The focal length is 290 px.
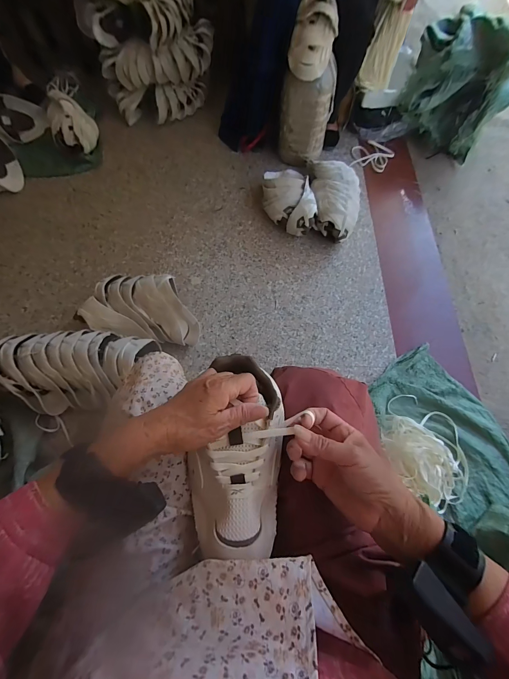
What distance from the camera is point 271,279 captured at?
1.01m

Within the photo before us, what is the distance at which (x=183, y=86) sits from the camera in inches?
54.97

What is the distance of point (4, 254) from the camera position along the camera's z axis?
1032 mm

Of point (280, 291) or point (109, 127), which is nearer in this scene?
point (280, 291)

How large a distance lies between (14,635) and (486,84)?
1.94 m

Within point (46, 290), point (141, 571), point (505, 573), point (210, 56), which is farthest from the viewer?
point (210, 56)

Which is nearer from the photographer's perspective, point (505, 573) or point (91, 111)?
point (505, 573)

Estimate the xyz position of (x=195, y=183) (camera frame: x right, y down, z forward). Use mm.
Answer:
(-246, -647, 1220)

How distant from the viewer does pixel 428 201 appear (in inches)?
49.00

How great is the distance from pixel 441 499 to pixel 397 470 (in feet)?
0.40

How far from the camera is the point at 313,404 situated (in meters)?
0.39

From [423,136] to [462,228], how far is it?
503 millimetres

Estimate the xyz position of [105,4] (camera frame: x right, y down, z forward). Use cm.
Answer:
(-60.3, -135.4, 118.6)

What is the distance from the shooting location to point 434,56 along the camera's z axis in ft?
3.91

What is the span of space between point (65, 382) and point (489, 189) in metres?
1.86

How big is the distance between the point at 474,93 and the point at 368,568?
5.717ft

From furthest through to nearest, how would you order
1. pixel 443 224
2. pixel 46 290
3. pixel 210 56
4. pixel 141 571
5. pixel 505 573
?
pixel 210 56, pixel 443 224, pixel 46 290, pixel 141 571, pixel 505 573

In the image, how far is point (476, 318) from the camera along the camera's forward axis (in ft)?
3.29

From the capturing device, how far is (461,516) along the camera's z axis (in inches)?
27.90

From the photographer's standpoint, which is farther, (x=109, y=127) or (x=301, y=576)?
(x=109, y=127)

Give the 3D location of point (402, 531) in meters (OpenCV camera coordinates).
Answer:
(0.135, 0.175, 0.268)

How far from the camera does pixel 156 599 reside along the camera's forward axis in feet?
0.88

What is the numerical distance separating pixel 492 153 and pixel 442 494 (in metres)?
1.74
